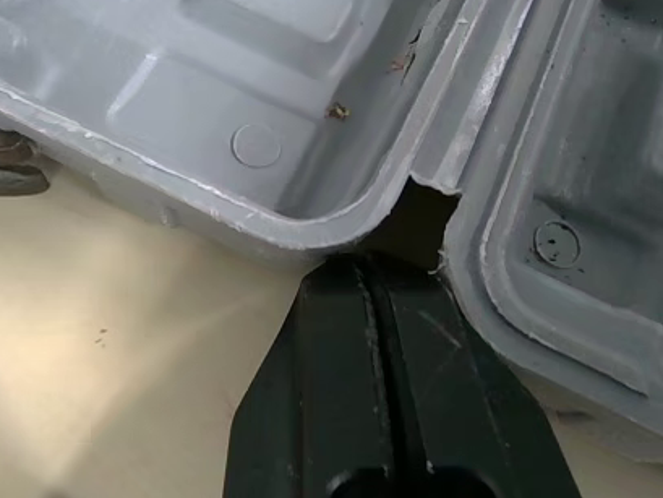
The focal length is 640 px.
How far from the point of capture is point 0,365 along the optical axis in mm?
90

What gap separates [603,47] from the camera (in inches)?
4.48

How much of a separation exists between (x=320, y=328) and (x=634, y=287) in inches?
2.20

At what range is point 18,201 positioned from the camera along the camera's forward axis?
97mm

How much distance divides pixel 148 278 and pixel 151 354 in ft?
0.038

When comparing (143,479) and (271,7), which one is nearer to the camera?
(143,479)

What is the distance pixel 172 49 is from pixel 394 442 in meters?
0.077

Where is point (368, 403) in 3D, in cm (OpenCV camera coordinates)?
(0.4, 1.5, 6.4)

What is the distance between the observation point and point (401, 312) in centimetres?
7.5

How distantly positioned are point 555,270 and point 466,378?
3.8 centimetres

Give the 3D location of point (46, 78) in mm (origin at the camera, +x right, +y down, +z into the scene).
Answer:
(-47, -28, 101)

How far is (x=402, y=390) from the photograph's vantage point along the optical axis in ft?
0.218

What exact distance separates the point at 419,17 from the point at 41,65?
0.065 m

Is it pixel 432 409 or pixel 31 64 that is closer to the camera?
pixel 432 409

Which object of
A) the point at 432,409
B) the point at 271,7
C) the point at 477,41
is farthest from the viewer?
the point at 271,7

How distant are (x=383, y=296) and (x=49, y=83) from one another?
0.066 m

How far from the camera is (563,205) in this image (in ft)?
0.334

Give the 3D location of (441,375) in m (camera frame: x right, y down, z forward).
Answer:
(0.011, 0.013, 0.067)

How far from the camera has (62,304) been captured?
9.4cm

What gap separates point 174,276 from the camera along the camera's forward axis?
0.097m

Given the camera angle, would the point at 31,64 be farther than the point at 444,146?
Yes

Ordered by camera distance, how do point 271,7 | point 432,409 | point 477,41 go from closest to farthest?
point 432,409
point 477,41
point 271,7

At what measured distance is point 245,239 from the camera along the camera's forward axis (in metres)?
0.081
